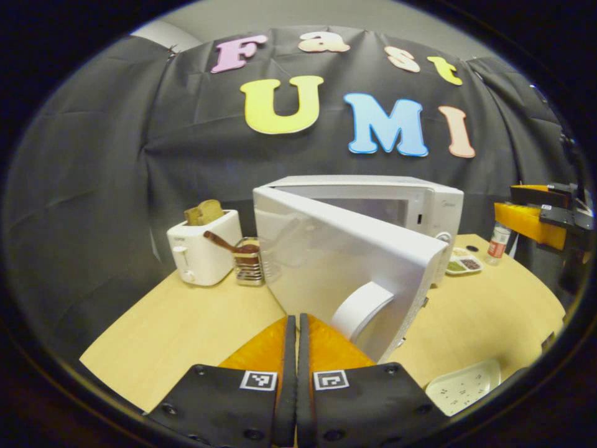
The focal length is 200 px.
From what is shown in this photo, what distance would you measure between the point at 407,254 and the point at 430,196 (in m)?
0.320

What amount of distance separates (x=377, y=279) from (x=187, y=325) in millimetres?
399

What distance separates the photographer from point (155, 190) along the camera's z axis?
0.742 m

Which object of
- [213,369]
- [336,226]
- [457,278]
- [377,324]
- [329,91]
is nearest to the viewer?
[213,369]

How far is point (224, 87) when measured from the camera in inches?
25.67

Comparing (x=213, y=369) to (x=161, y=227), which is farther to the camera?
(x=161, y=227)

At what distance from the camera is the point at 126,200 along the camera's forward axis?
0.583 m

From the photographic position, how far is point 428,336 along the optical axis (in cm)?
26.1

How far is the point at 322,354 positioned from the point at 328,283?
0.355 feet

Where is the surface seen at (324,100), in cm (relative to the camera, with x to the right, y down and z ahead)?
(11.3, -59.5, 68.7)

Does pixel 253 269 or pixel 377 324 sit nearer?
pixel 377 324

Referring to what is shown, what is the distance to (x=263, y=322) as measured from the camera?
357 millimetres

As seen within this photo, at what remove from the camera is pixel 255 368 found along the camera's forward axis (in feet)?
0.237

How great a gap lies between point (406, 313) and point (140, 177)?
3.247ft

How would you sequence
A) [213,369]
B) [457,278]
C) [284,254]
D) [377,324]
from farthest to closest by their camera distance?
[457,278], [284,254], [377,324], [213,369]

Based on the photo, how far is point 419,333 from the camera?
27.4 centimetres

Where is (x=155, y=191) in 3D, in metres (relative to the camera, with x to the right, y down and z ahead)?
(-0.666, -0.178, 0.744)

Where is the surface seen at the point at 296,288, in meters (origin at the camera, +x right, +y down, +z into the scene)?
(-0.002, 0.106, 0.274)

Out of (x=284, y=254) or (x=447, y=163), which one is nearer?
(x=284, y=254)

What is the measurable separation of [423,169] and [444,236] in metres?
0.549

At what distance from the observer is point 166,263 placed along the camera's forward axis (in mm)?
841

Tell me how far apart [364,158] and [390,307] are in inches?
30.26

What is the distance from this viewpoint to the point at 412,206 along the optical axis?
0.377m
